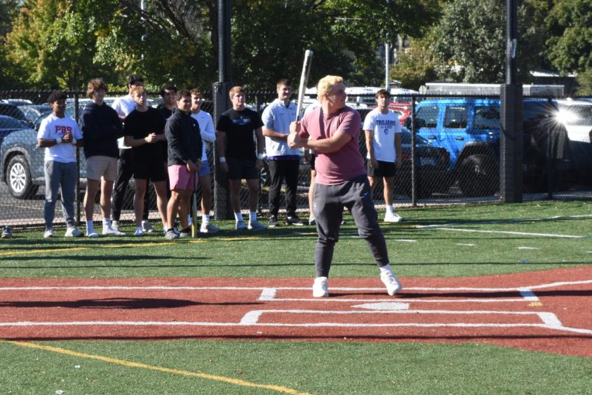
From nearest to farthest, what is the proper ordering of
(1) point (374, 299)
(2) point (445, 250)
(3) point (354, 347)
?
1. (3) point (354, 347)
2. (1) point (374, 299)
3. (2) point (445, 250)

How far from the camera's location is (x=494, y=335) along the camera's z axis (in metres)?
8.01

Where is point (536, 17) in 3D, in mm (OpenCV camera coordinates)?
(14981, -11202, 67203)

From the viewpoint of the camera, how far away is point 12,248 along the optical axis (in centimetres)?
1377

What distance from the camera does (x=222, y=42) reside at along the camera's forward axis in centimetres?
1704

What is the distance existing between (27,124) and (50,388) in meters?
18.1

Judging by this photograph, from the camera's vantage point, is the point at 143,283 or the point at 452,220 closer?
the point at 143,283

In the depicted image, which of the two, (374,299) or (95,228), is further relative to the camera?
(95,228)

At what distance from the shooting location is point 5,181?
2034 centimetres

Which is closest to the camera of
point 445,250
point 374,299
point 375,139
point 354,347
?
point 354,347

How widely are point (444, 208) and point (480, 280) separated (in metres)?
8.72

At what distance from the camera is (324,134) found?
9572 millimetres

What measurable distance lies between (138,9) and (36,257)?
9.13 m

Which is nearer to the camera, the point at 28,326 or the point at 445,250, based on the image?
the point at 28,326

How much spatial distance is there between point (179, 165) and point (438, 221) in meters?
4.75

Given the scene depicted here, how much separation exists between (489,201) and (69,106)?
8166 mm

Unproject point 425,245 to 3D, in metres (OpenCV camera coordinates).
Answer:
(1.66, 0.61, 13.73)

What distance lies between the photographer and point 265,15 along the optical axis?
812 inches

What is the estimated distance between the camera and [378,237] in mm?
9610

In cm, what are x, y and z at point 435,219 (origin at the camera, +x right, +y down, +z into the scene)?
(224, 35, 1728)

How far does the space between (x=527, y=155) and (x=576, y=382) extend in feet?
50.2

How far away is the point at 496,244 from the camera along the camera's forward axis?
13798mm

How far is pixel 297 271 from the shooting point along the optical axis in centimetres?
1137
